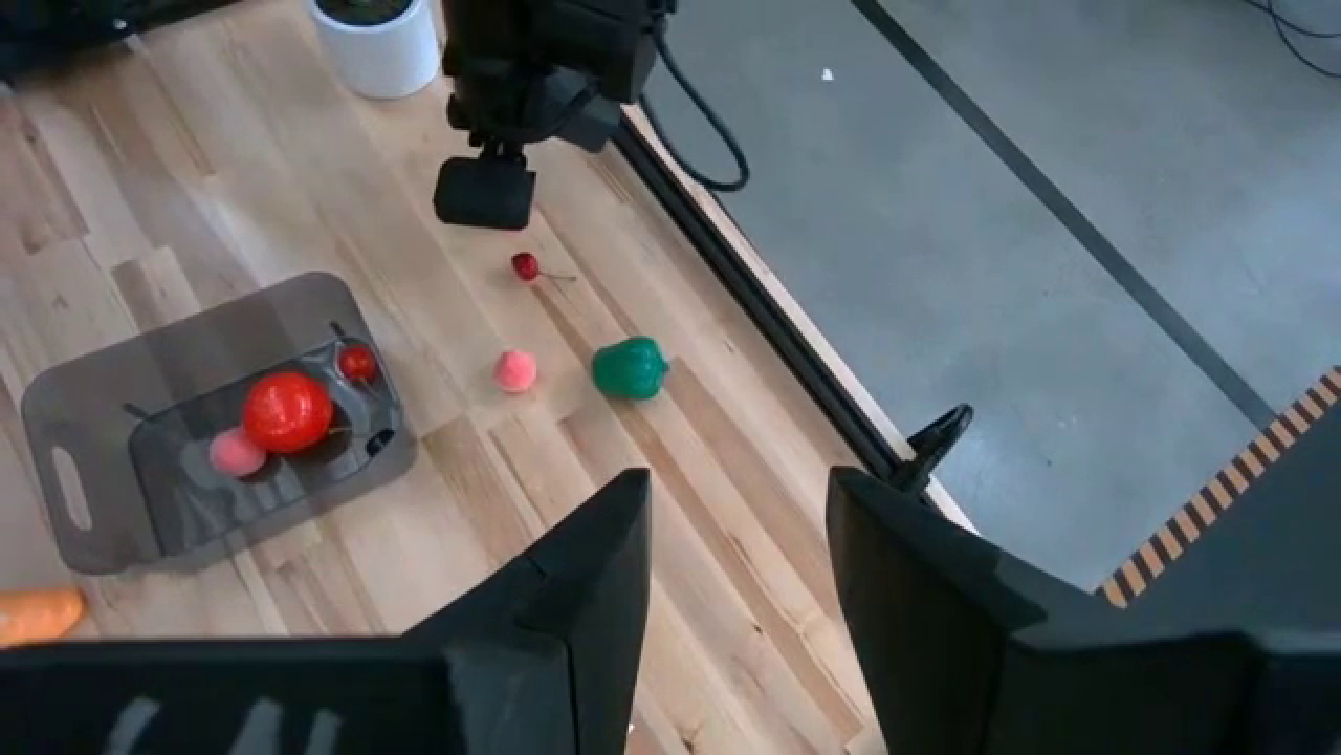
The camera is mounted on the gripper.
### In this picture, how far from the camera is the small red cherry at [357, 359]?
It's 50.1cm away.

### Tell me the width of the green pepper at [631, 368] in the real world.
I'd say 5.6cm.

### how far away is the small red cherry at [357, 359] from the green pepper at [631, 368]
My estimate is 20.3cm.

